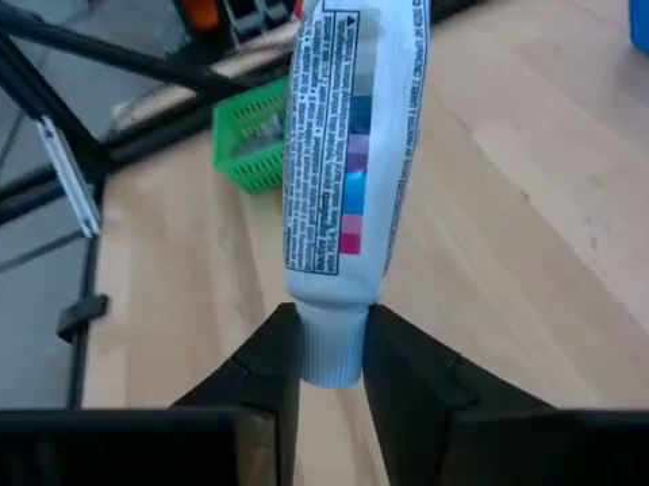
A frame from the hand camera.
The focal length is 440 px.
Input: The white tube @ [350, 135] is how far from the camera? Tell me briefly.
Output: About 3.4 inches.
Input: I want to know how far the spot at [442, 203] is from the camera. Tell me briefly.
Output: The camera is 15.6 inches from the spot at [442, 203].
Input: camera distance: the spot at [645, 176] less than the spot at [171, 62]? (yes/no)
Output: yes
